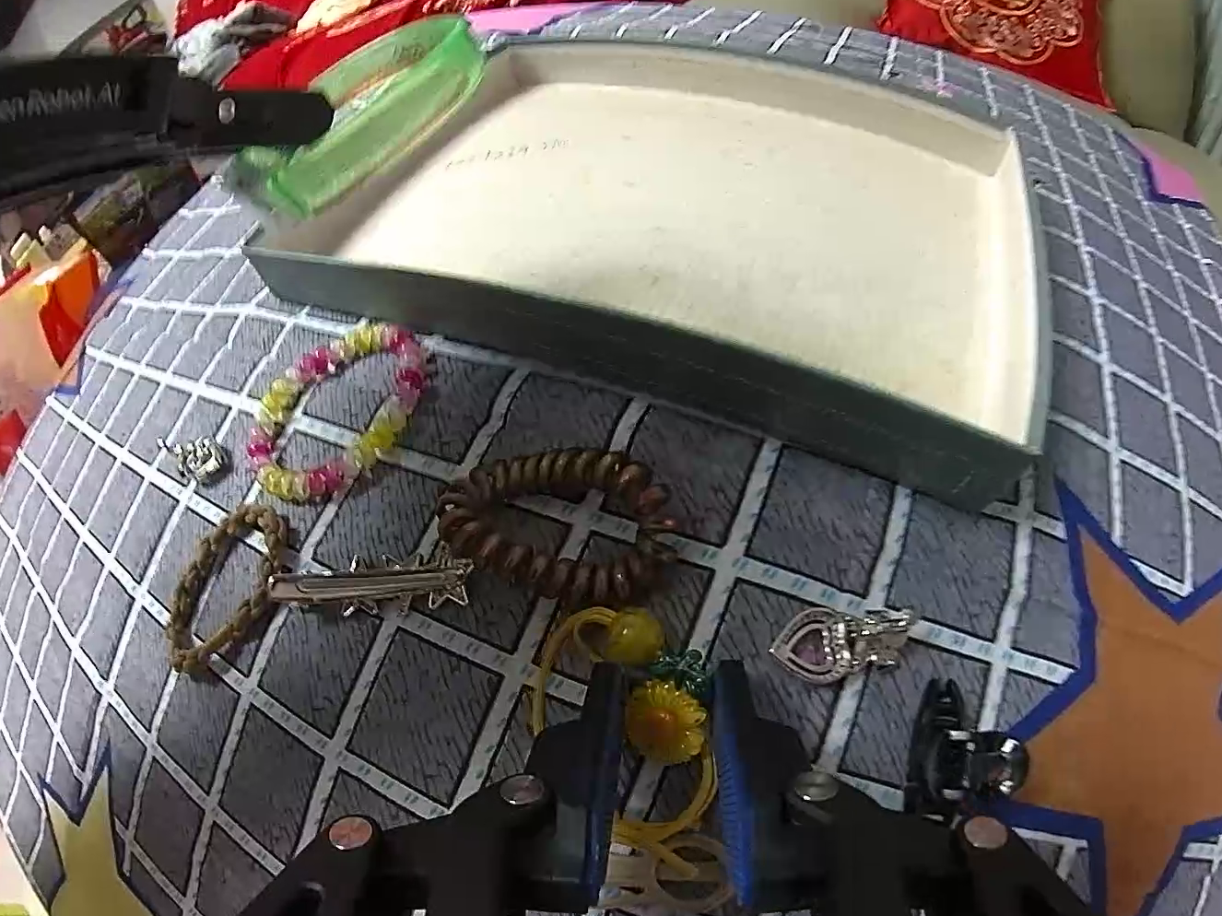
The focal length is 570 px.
Prompt: Taking depth into account, what's the distance between the silver clip at [435, 578] and the small silver charm at [824, 644]?
A) 2 cm
B) 5 cm
C) 10 cm
D) 21 cm
Response: C

Prompt: I want to know how far the round yellow bead at [634, 636] is from the camera.
A) 8 cm
B) 13 cm
Response: B

Prompt: How far back from the lens is the silver clip at [435, 578]?
A) 29 cm
B) 14 cm
Response: B

Prompt: Let me know the depth of the small silver charm at [824, 644].
A) 34 cm
B) 21 cm
C) 55 cm
D) 13 cm
Response: D

